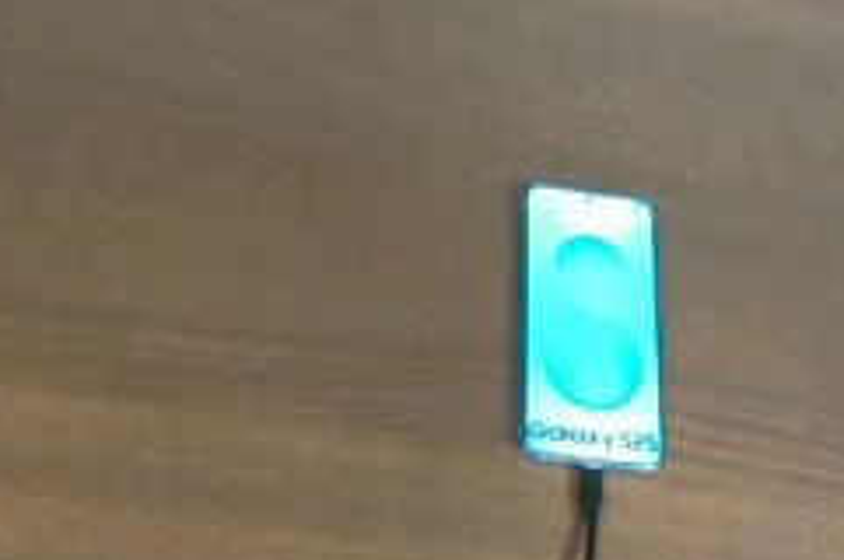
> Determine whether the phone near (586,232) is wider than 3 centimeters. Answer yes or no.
Yes
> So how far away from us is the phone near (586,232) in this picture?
Approx. 57.4 centimeters
